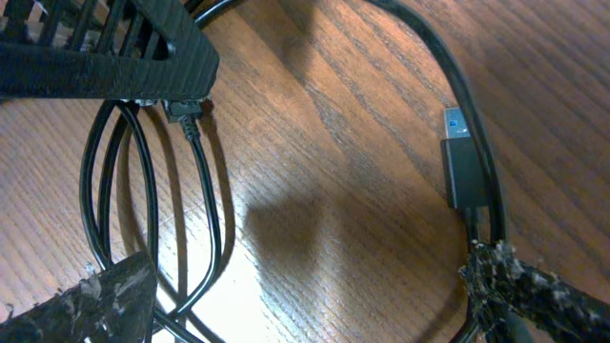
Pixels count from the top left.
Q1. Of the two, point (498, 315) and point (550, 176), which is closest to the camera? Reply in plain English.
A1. Point (498, 315) sits closer.

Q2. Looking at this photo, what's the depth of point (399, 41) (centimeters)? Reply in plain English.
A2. Roughly 13.1 centimetres.

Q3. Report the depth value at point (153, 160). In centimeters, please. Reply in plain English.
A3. I'd estimate 14.2 centimetres.

